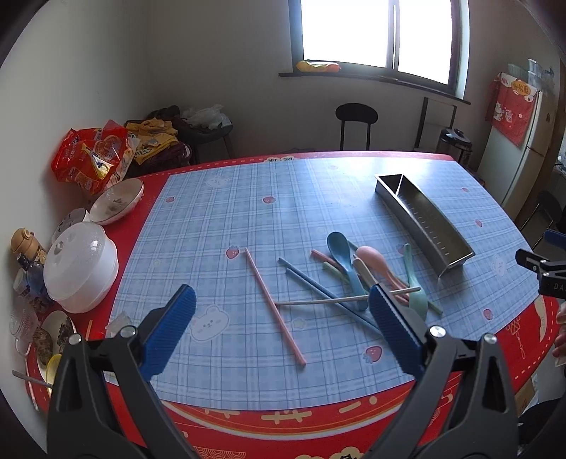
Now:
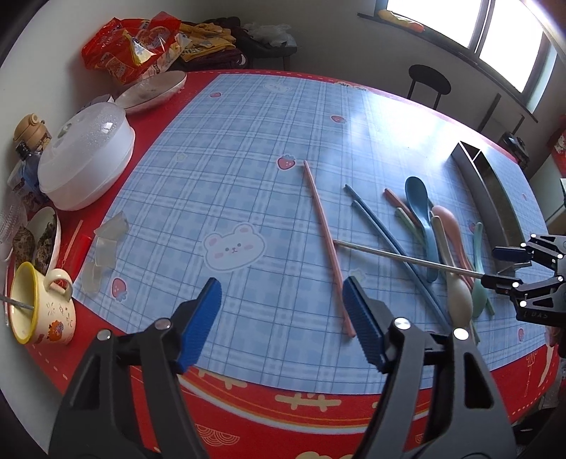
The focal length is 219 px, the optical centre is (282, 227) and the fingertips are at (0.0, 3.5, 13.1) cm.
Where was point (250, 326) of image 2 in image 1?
[232, 373]
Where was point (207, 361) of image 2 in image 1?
[208, 401]
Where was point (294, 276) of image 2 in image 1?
[253, 333]
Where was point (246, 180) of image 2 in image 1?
[206, 274]
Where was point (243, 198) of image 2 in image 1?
[207, 288]
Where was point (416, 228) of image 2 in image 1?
[341, 273]
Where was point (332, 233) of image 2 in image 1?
[273, 298]
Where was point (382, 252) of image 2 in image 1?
[314, 301]
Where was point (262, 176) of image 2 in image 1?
[217, 267]
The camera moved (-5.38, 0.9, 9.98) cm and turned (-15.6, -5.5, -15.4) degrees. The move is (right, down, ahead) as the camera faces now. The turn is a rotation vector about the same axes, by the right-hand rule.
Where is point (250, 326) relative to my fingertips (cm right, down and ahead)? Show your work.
Same point in image 1: (232, 373)
Lens distortion: too large to triangulate
Depth by eye ~ 19.1 cm
Right of the camera ~ -3.1 cm
Down from the camera ~ 9.5 cm
Offset = (right, down, depth) - fingertips = (-3.1, 9.5, 19.1) - (0.0, 3.5, 13.1) = (-3.1, 6.0, 6.0) cm
Between the fingers? no
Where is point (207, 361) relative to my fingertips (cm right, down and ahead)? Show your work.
Same point in image 1: (208, 401)
Lens distortion: too large to triangulate
Depth by eye ~ 17.0 cm
Right of the camera ~ -7.2 cm
Down from the camera ~ 12.8 cm
Offset = (right, down, depth) - fingertips = (-7.2, 12.8, 17.0) - (0.0, 3.5, 13.1) = (-7.2, 9.3, 3.9) cm
Between the fingers? no
